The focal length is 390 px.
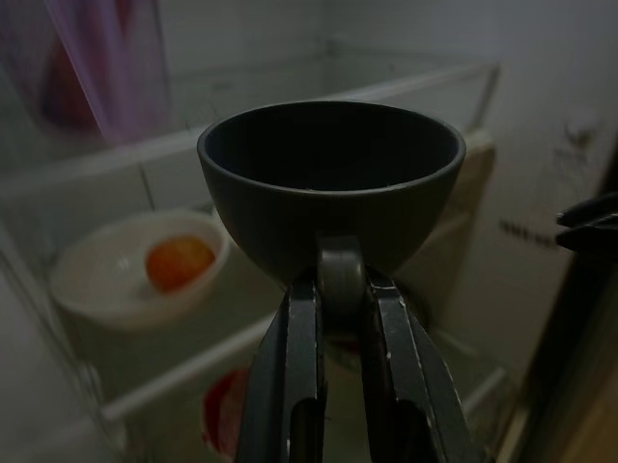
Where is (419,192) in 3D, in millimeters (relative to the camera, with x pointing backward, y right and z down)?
(-113, 32, -12)

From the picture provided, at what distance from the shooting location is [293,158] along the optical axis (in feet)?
0.629

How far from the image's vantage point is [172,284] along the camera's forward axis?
349mm

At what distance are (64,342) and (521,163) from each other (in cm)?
49.5

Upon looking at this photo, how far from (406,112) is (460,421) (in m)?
0.139

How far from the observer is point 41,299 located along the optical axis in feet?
1.019

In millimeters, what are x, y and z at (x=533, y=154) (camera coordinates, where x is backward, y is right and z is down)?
(-427, 250, -86)

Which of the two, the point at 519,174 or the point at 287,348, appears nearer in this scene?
the point at 287,348

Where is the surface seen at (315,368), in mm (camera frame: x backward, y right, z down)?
(-68, 1, 24)

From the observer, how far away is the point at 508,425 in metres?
0.607

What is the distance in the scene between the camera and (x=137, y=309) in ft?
1.064

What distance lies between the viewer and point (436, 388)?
0.067 metres

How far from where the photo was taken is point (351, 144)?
0.189m

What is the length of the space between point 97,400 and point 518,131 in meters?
0.499

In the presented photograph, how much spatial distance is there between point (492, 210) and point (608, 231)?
0.285 meters

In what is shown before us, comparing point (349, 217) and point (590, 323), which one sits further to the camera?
point (590, 323)

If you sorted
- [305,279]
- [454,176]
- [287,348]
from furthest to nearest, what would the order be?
[454,176] > [305,279] > [287,348]

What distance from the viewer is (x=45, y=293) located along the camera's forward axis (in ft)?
1.040

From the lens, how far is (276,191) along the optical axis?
110 millimetres

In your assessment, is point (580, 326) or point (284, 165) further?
point (580, 326)

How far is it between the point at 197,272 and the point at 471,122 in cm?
36.1

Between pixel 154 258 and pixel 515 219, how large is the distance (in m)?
0.412

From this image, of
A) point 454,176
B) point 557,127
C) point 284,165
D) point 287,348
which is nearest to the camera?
point 287,348
